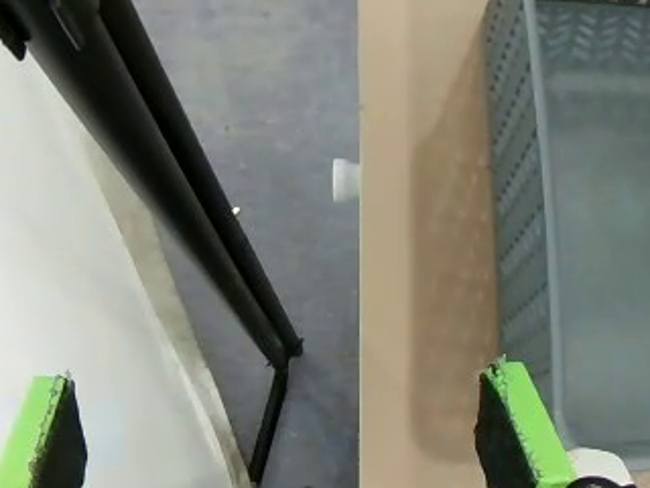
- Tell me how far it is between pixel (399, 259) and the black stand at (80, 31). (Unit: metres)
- roughly 0.247 m
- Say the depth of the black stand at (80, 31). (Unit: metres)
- roughly 0.200 m
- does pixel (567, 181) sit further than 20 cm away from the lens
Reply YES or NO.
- YES
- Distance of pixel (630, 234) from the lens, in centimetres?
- roughly 40.9 cm
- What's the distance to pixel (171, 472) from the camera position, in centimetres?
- roughly 94.1 cm
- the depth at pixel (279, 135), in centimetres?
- roughly 137.0 cm
